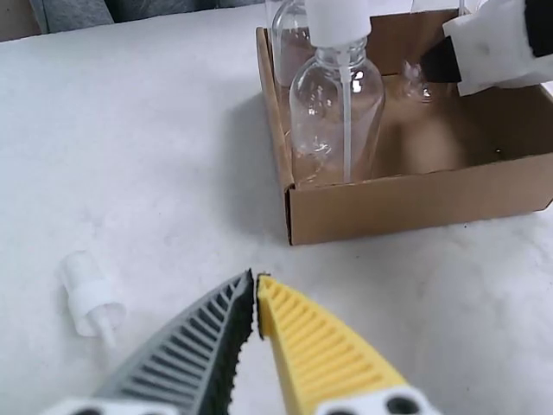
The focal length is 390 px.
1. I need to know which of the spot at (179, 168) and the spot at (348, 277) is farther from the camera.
The spot at (179, 168).
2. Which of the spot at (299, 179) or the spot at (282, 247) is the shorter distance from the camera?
The spot at (299, 179).
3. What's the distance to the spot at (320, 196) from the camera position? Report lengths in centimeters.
18.6 cm.
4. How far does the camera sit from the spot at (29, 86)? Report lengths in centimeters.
32.0 cm.
